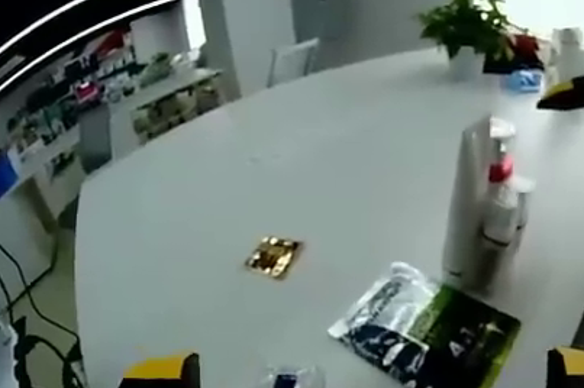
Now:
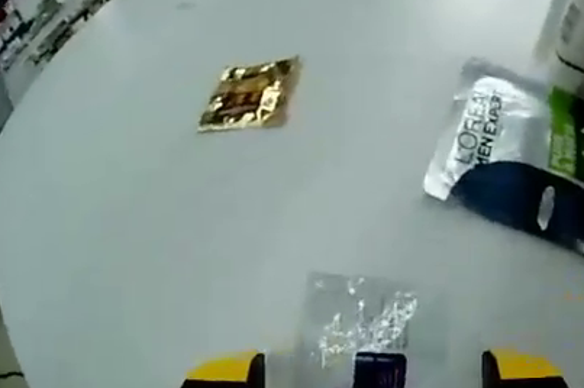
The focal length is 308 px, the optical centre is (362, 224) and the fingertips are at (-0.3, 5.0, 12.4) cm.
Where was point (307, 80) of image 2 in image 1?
[305, 258]
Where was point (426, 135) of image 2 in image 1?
[347, 302]
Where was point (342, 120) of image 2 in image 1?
[310, 286]
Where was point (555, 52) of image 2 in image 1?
[444, 263]
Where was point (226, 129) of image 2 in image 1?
[255, 273]
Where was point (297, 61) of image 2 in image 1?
[303, 244]
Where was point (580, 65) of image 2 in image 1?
[454, 271]
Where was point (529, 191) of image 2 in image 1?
[387, 345]
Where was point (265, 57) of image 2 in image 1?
[289, 234]
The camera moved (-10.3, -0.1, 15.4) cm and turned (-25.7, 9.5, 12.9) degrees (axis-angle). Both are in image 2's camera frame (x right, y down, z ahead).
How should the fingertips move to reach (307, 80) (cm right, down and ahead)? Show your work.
In image 1: (305, 258)
Lens distortion: noticeable, but triangulation still works here
With the camera's turn undone = (305, 258) rotated by (25.7, -9.5, -12.9) degrees = (239, 135)
Shift in x = 239 - 307 = -68 px
Pixels from centre = 239 - 362 = -123 px
Depth = (focal length × move right - pixels from centre × move ahead) / shift = (308 × (-10.3) - (-123) × 15.4) / (-68) = (-3172.4 - (-1894.2)) / (-68) = -1278.2 / (-68) = 18.8 cm
Right of the camera ≈ -3.7 cm
Down from the camera ≈ -9.7 cm
Offset = (right, down, depth) - fingertips = (-3.7, -9.7, 18.8) - (-0.3, 5.0, 12.4) = (-3.4, -14.7, 6.4) cm
Between the fingers? no
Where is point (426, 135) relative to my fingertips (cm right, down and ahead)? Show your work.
In image 1: (347, 302)
Lens distortion: small
With the camera's turn undone = (347, 302) rotated by (25.7, -9.5, -12.9) degrees = (297, 170)
Shift in x = 297 - 426 = -129 px
Pixels from centre = 297 - 362 = -65 px
Depth = (focal length × move right - pixels from centre × move ahead) / shift = (308 × (-10.3) - (-65) × 15.4) / (-129) = (-3172.4 - (-1001)) / (-129) = -2171.4 / (-129) = 16.8 cm
Right of the camera ≈ 3.7 cm
Down from the camera ≈ -5.1 cm
Offset = (right, down, depth) - fingertips = (3.7, -5.1, 16.8) - (-0.3, 5.0, 12.4) = (4.0, -10.1, 4.4) cm
Between the fingers? no
